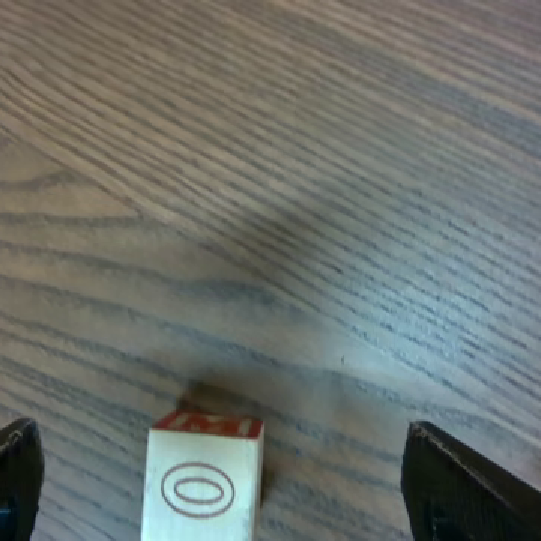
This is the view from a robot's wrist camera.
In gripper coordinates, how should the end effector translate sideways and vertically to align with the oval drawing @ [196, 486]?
left: 6 millimeters; down: 34 millimeters
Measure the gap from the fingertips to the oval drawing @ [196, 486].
40 millimeters
